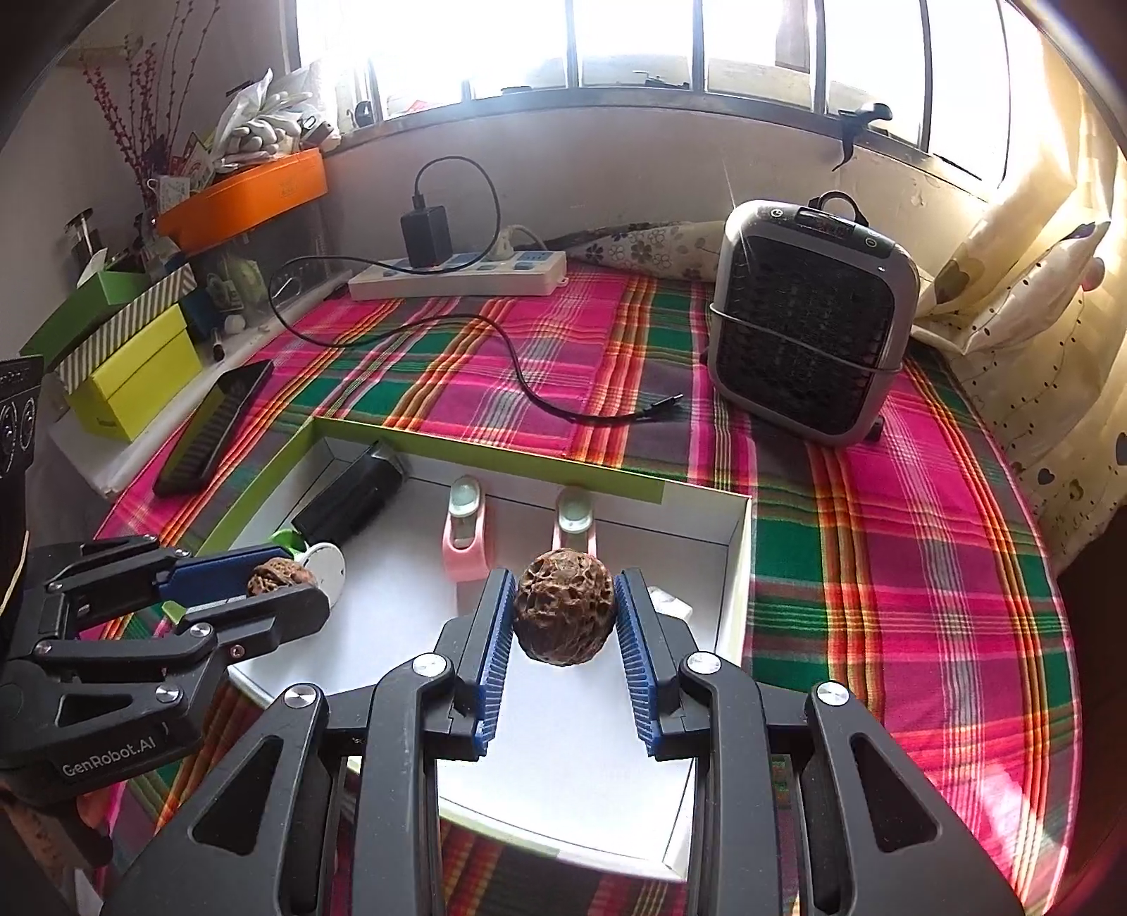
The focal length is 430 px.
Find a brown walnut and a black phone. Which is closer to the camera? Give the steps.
Brown walnut: pixel (565, 592), depth ≈ 10.2 cm
Black phone: pixel (197, 453), depth ≈ 25.8 cm
Depths: 10.2 < 25.8
Answer: brown walnut
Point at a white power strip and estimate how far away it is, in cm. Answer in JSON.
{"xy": [530, 271], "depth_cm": 38.9}
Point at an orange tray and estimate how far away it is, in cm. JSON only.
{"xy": [237, 205], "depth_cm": 33.2}
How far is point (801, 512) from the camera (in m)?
0.203
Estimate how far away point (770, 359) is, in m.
0.221
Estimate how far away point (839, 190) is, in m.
0.326
